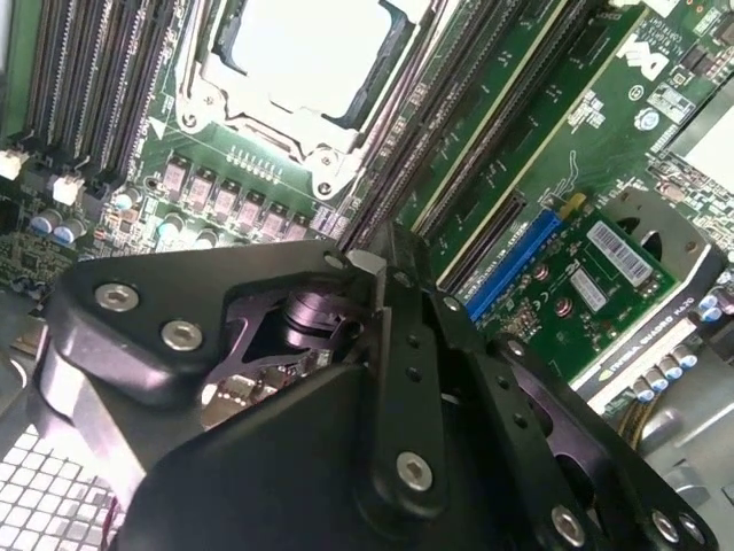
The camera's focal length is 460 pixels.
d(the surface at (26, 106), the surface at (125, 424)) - 15 cm.
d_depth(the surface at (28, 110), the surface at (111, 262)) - 8 cm.
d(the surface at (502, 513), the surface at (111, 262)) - 8 cm.
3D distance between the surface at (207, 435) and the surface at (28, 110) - 16 cm.
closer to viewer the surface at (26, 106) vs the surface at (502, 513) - The surface at (502, 513).
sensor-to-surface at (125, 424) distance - 7 cm.
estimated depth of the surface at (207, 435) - 6 cm.
